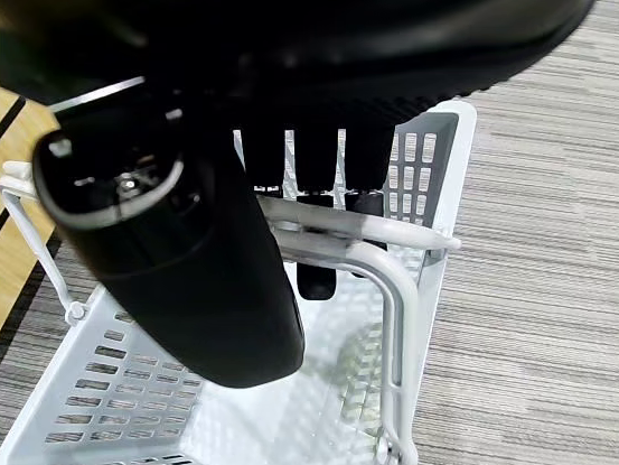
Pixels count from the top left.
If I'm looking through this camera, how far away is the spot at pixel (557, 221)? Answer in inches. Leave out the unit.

30.9

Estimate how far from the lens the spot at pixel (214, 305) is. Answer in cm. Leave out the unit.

6.9

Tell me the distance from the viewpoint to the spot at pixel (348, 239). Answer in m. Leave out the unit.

0.121

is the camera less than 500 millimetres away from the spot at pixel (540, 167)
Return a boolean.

False

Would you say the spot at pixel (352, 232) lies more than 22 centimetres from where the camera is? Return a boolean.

False

